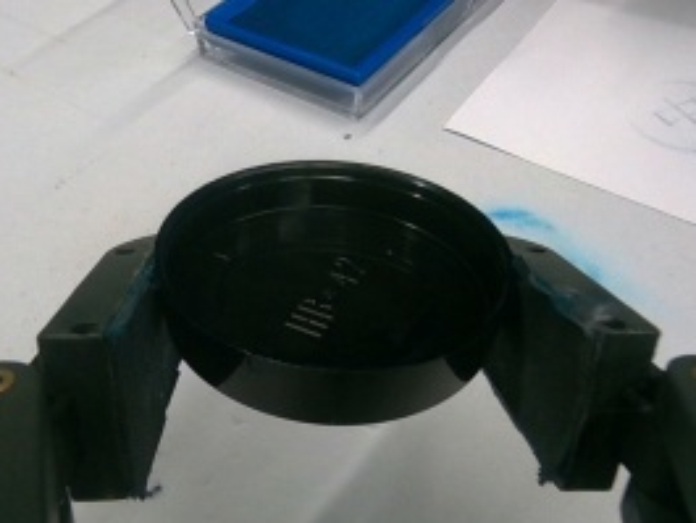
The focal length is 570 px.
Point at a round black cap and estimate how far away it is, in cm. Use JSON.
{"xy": [337, 287], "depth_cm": 9.7}
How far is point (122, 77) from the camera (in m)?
0.253
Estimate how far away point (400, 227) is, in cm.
10.1
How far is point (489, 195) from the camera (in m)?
0.194
